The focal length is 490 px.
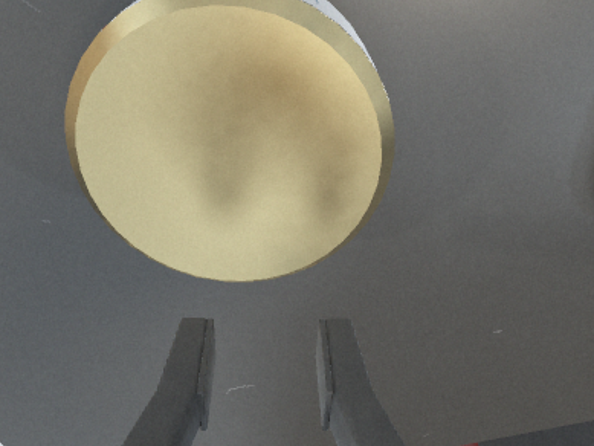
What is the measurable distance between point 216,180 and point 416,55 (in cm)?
7.0

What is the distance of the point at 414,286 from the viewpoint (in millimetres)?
196

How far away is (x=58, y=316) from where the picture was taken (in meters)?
0.202

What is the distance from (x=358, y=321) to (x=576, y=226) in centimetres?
9.0

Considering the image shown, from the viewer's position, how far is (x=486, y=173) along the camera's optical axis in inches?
6.61

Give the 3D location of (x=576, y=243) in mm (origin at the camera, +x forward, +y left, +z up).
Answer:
(186, -104, -8)

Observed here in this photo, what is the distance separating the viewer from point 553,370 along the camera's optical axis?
22.6 cm

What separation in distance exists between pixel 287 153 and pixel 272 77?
0.020 metres

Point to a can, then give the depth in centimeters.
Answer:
(231, 126), 11.9 centimeters

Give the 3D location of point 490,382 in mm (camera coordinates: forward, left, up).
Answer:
(230, -90, -74)

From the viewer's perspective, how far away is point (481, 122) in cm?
15.7

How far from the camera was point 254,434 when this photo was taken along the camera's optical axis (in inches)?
9.85

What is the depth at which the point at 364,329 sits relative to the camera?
8.23 inches

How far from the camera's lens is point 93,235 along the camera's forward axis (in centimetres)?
17.9
